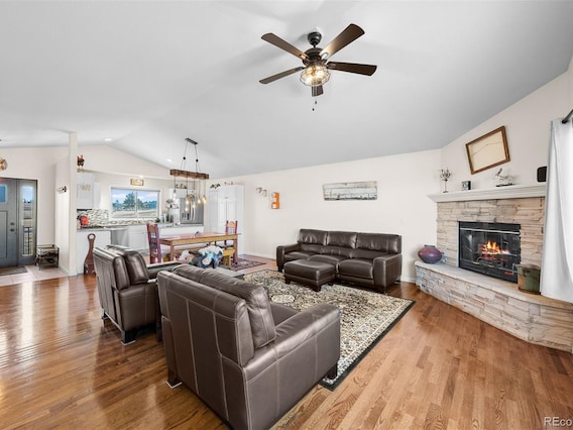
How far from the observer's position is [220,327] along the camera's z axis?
134 cm

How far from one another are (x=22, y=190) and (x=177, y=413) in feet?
23.2

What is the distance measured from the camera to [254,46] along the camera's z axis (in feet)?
9.05

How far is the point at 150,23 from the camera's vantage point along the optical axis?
231 cm

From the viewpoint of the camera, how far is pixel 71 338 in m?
2.66

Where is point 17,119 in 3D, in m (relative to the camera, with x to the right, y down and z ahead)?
(-4.17, -1.48, 3.94)

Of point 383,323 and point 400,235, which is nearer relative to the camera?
point 383,323

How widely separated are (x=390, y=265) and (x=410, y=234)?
107cm

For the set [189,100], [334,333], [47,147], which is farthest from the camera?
[47,147]

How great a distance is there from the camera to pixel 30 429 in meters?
1.55

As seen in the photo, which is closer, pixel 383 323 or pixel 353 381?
pixel 353 381

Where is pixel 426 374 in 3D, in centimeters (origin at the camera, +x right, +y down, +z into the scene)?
(114, 131, 208)

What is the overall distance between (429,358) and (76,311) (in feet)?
13.9

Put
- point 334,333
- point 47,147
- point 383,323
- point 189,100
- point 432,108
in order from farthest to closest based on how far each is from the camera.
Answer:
point 47,147, point 189,100, point 432,108, point 383,323, point 334,333

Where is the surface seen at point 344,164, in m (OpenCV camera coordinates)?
(1.30, -1.14, 5.68)

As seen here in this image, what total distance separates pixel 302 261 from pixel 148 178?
6486 millimetres

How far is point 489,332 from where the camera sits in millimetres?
2784

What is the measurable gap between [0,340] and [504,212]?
19.5ft

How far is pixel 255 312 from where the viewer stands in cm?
138

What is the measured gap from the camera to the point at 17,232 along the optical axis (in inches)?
230

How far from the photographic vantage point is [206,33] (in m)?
2.53

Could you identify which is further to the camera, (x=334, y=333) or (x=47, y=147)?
(x=47, y=147)

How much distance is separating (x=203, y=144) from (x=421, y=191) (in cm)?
488
